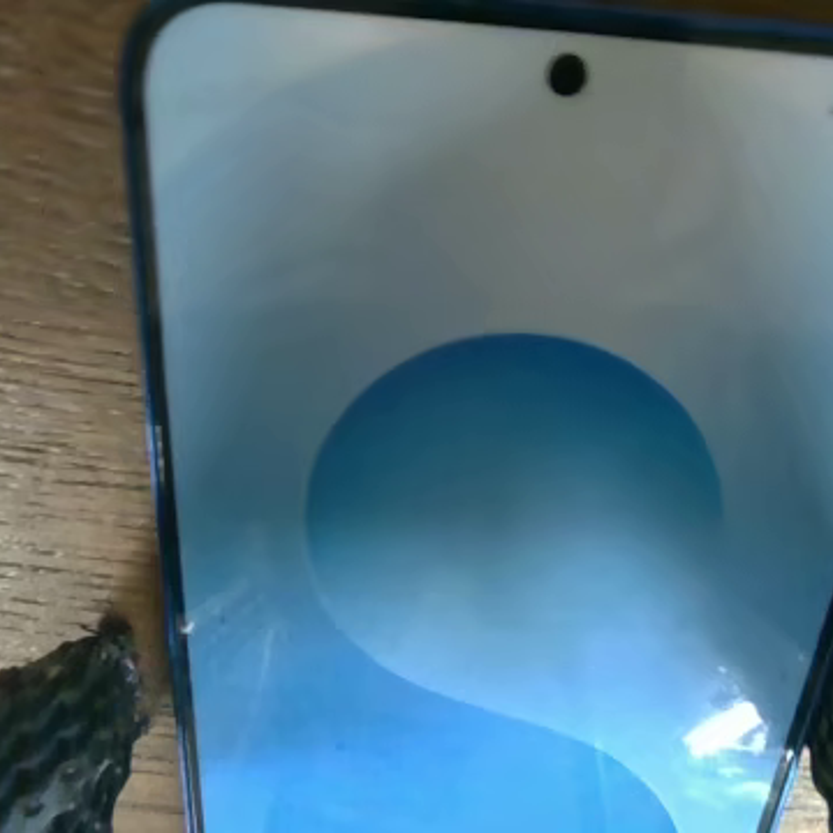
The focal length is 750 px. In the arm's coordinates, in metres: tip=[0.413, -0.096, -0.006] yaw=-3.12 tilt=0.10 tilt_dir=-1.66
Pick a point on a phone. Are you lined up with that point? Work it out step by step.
Phone: pixel (554, 241)
Where the gripper would land: (477, 684)
Offset right in the image ≈ 0.007 m
Offset up in the image ≈ 0.056 m
Image right, in the arm's axes = (cos(yaw), sin(yaw)) = (cos(-3.12), sin(-3.12)) = (-1.000, -0.022)
Image up, in the arm's axes = (-sin(yaw), cos(yaw)) = (0.022, -1.000)
Move = offset right * image right + offset up * image up = 0.007 * (-1.000, -0.022) + 0.056 * (0.022, -1.000) = (-0.006, -0.056) m
Target = tip + move = (0.413, -0.096) + (-0.006, -0.056) = (0.407, -0.152) m
Distance to move = sqrt((-0.006)^2 + (-0.056)^2) = 0.056 m
Lined up (within 0.02 m)? 0.056 >= 0.02, so no
